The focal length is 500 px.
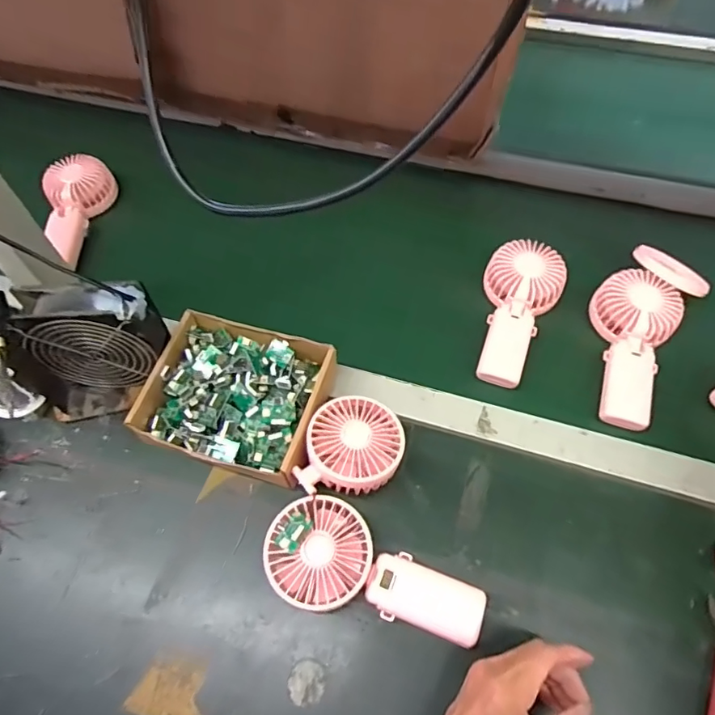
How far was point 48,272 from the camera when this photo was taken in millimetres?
543

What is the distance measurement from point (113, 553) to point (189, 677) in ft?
0.423

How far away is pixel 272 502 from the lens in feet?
1.542

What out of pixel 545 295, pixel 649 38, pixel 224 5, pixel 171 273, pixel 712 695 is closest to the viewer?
pixel 712 695

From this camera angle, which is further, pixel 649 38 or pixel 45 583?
pixel 649 38

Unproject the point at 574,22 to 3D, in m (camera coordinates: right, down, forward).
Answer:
(0.376, -0.580, 0.869)

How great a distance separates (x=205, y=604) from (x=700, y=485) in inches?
18.11

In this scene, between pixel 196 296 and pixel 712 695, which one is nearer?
pixel 712 695

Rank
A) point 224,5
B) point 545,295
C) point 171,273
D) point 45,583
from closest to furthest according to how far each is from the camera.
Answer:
point 45,583 → point 545,295 → point 224,5 → point 171,273

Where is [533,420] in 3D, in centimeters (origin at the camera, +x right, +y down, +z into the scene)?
(17.7, 6.3, 50.7)

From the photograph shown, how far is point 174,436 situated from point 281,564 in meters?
0.157

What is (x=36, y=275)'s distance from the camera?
1.762 feet

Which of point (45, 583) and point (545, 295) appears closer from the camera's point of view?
point (45, 583)

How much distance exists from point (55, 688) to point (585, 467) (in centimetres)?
49.5

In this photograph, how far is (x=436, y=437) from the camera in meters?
0.503

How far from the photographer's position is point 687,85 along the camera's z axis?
96.6cm

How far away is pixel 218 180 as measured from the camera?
2.709 ft

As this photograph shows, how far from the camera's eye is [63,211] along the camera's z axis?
648 mm

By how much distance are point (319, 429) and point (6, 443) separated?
0.331 m

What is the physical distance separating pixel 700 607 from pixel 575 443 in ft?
0.532

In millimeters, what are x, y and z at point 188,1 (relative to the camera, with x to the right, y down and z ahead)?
(-230, -484, 683)

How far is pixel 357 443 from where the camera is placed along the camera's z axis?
0.446 metres

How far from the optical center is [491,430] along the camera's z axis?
1.652 ft
